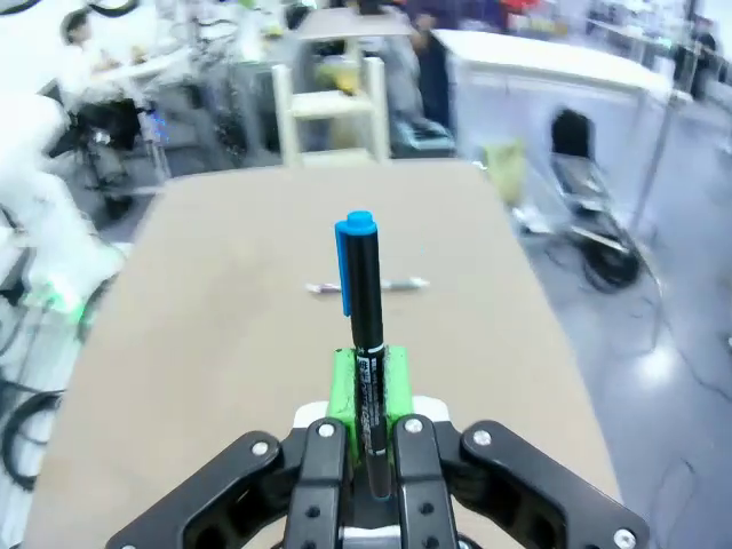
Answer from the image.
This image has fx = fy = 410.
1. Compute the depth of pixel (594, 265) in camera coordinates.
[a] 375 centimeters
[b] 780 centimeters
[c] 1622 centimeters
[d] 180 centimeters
d
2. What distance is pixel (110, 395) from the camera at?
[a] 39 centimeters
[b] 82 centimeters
a
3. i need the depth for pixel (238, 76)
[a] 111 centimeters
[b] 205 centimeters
b
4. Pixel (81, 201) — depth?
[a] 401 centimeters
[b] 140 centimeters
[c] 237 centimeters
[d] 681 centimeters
c
